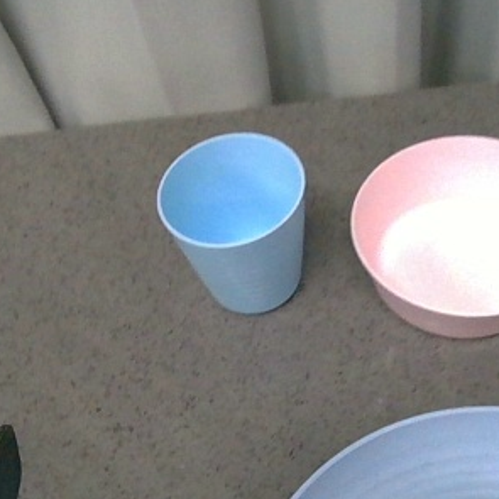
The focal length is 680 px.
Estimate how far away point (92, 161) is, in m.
0.504
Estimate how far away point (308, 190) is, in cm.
44.5
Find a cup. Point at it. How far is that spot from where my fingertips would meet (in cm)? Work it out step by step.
Where the fingertips would meet: pixel (278, 443), depth ~ 10.0 cm
Cup: pixel (230, 195), depth ~ 38.4 cm
Ahead = object depth - fingertip depth = 38.4 - 10.0 = 28.4 cm
Right of the fingertips ~ -0.5 cm
Down from the fingertips ~ -7.8 cm
Distance = sqrt(ahead**2 + right**2 + down**2) = sqrt(28.4**2 + (-0.5)**2 + (-7.8)**2) = 29.5 cm
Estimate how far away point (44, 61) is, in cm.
49.6
